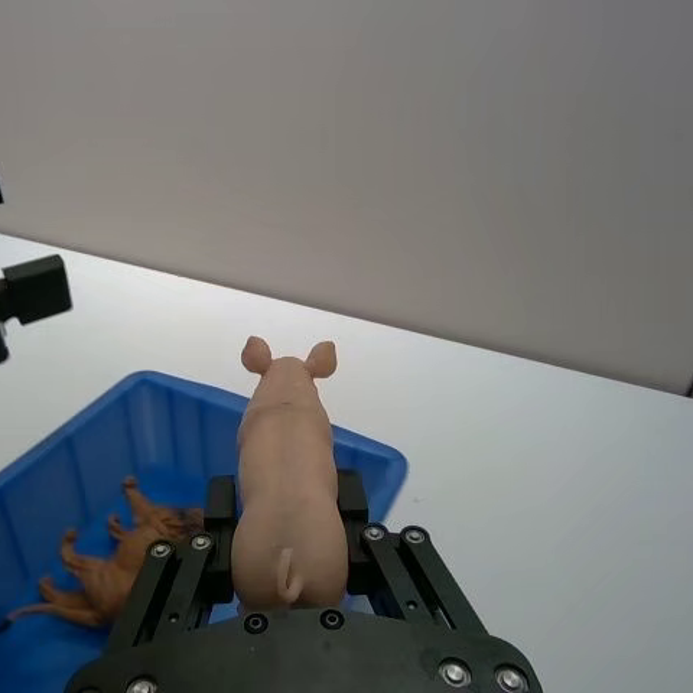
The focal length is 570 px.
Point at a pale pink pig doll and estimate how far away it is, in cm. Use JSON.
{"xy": [290, 542], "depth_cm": 13.1}
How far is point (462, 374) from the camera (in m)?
0.482
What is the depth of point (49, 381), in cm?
47.3
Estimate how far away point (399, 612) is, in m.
0.116
